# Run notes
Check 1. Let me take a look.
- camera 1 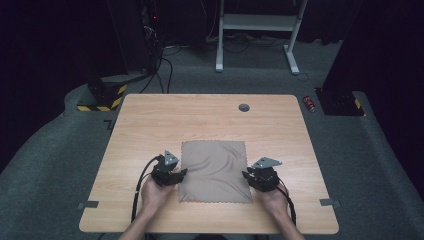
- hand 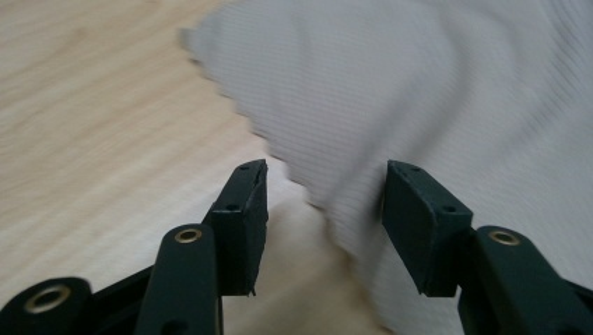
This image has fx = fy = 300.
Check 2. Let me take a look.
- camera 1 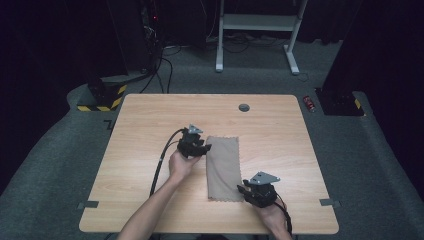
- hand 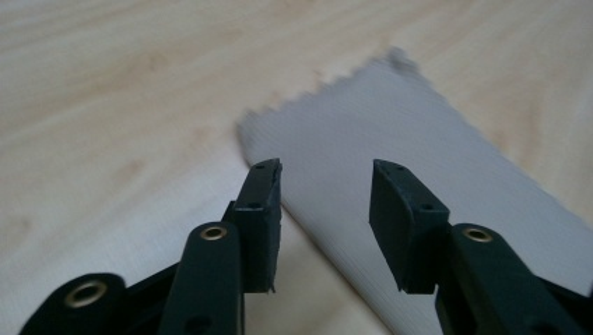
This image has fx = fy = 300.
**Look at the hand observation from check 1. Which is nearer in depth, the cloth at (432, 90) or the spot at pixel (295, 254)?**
The spot at pixel (295, 254).

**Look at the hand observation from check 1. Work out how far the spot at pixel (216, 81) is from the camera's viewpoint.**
Around 14.4 centimeters.

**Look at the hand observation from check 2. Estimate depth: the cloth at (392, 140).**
Around 17.3 centimeters.

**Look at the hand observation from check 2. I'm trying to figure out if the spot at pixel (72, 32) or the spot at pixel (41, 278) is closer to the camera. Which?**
The spot at pixel (41, 278).

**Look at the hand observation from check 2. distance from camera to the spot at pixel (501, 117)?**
Around 19.3 centimeters.

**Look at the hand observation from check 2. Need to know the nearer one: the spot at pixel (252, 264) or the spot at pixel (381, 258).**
The spot at pixel (252, 264).

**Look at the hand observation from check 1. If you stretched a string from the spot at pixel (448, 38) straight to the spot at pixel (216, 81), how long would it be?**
Around 11.8 centimeters.

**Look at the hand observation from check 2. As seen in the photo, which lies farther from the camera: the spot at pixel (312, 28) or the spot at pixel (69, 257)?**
The spot at pixel (312, 28).

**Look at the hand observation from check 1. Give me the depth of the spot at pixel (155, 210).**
Around 11.6 centimeters.

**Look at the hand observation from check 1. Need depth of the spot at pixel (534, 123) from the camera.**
Around 12.7 centimeters.

